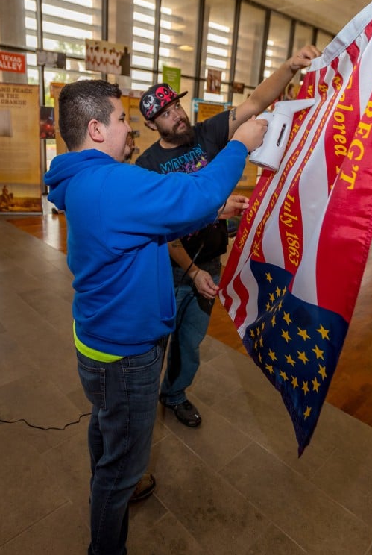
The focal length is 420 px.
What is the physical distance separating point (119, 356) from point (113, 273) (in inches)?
10.1

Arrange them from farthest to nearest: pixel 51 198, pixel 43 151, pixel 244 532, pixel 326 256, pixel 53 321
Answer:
pixel 43 151 → pixel 53 321 → pixel 244 532 → pixel 51 198 → pixel 326 256

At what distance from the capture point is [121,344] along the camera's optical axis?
1221 mm

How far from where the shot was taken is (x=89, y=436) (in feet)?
4.66

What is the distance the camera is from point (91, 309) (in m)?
1.24

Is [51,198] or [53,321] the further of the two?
[53,321]

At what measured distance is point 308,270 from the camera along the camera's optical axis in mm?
1015

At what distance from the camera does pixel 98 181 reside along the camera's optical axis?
1037 mm

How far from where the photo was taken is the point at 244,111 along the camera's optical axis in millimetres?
1788

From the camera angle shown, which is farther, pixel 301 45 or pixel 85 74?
pixel 301 45

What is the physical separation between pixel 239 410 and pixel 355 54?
6.50 ft

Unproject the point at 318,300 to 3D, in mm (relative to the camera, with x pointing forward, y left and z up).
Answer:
(982, -314, -56)

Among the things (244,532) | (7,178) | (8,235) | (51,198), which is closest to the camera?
(51,198)

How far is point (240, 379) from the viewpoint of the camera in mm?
2824

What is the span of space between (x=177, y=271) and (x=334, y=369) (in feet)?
3.95

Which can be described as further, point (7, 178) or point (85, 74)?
point (85, 74)

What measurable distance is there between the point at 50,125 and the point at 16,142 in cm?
100

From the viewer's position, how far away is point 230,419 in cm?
242

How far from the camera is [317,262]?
0.98 m

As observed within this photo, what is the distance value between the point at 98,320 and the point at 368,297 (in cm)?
401

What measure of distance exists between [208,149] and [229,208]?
0.43 m

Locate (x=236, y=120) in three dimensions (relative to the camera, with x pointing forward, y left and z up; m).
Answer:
(1.86, -0.22, 0.68)

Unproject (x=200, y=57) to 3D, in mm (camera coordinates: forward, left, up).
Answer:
(10241, -362, 5218)
